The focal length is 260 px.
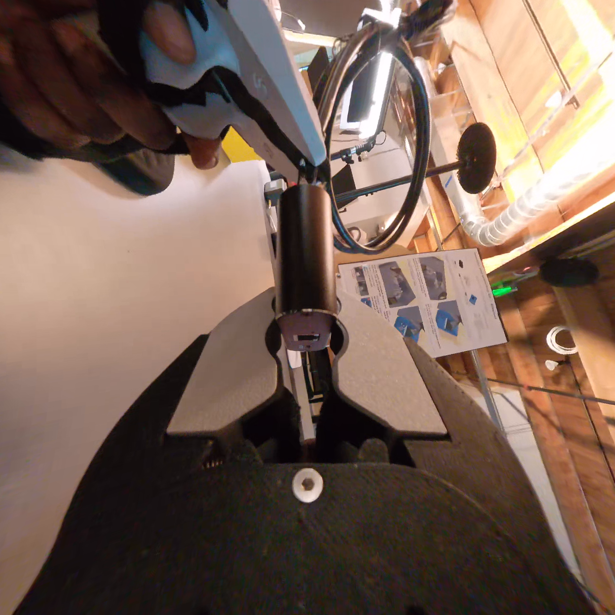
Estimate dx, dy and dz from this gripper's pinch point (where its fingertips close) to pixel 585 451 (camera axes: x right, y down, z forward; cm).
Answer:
(344.3, 178.6, 304.8)

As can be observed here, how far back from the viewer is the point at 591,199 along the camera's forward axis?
249.6 centimetres

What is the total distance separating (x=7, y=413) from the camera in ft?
0.35

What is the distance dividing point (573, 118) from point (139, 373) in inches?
158.26

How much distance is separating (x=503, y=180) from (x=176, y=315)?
13.053ft

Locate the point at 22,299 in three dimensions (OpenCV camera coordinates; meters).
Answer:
(-0.132, -0.004, 0.119)

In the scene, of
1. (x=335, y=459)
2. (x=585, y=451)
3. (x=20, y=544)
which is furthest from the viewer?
(x=585, y=451)

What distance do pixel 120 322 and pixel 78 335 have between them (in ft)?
0.10

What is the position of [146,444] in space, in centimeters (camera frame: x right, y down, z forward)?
(-3.8, 3.2, 6.0)

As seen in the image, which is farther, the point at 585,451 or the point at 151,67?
the point at 585,451

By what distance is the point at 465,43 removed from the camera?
10.962 ft

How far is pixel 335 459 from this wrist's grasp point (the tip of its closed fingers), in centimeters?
14.4

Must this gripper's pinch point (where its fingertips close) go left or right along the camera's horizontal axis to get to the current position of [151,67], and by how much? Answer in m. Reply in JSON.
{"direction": "left", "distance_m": 0.060}

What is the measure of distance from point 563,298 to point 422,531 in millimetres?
3733

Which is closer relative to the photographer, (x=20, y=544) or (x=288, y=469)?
(x=288, y=469)

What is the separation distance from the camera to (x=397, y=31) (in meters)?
0.11

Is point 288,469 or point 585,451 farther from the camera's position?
point 585,451

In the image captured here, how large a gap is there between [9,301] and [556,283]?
11.208 feet

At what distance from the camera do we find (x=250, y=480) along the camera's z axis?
5.0 centimetres

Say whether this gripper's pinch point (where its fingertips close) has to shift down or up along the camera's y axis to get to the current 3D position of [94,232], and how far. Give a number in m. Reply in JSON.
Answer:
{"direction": "up", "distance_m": 0.039}

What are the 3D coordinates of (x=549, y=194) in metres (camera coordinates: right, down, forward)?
(1.914, -0.893, 2.040)

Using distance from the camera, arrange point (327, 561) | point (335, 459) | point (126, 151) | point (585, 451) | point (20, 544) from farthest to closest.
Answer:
point (585, 451) > point (335, 459) > point (126, 151) > point (20, 544) > point (327, 561)

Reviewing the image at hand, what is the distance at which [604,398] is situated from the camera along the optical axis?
8.153ft

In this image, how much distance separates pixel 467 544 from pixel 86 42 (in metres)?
0.19

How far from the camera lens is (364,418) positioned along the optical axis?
0.219 feet

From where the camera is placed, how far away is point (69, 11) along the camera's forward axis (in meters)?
0.10

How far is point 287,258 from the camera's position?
0.10 meters
